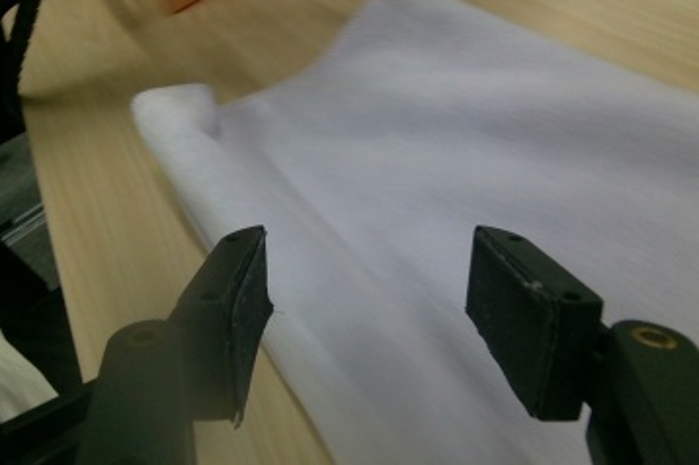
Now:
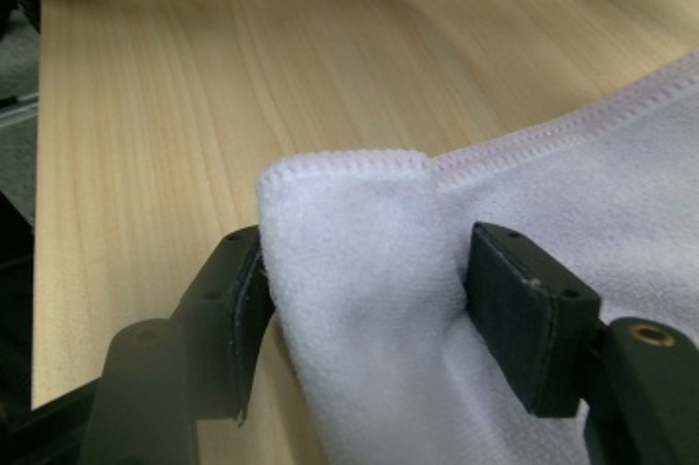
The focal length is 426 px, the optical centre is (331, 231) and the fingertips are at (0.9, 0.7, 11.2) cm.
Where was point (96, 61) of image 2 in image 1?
[68, 144]
